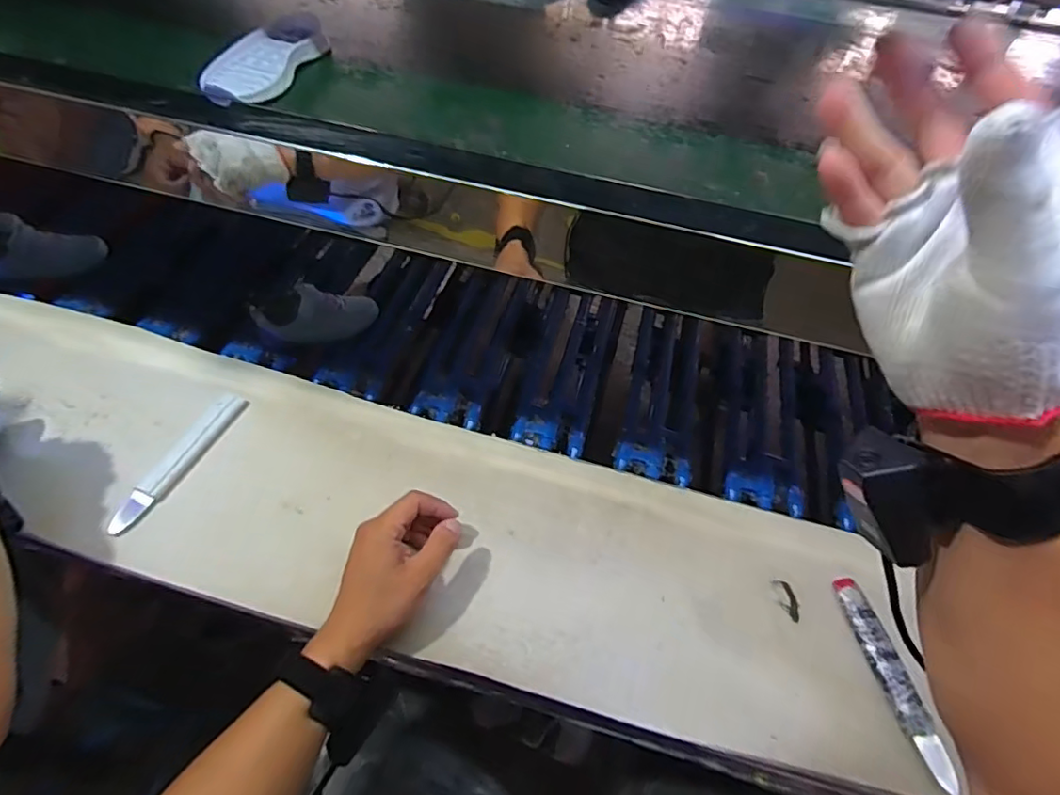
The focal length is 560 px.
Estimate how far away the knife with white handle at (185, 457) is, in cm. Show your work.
Opposite edges: (241, 397), (108, 536)
Physical size ≈ 20.5 cm
Size in the image = √((241 − 108)² + (536 − 397)²) = 192 px
Depth = focal length × physical size / size in the image = 560 × 20.5 / 192 = 59.8 cm
